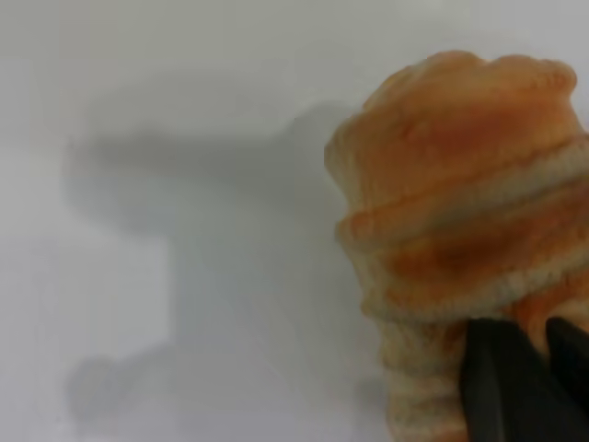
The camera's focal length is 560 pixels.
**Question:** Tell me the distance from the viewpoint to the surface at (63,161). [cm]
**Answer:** 14.4 cm.

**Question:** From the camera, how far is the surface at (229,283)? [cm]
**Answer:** 15.5 cm.

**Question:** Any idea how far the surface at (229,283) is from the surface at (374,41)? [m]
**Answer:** 0.082 m.

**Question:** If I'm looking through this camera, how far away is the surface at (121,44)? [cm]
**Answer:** 15.0 cm.

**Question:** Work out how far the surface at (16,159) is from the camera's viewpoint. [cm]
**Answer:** 14.1 cm.

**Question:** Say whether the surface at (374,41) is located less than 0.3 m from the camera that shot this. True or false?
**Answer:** True.

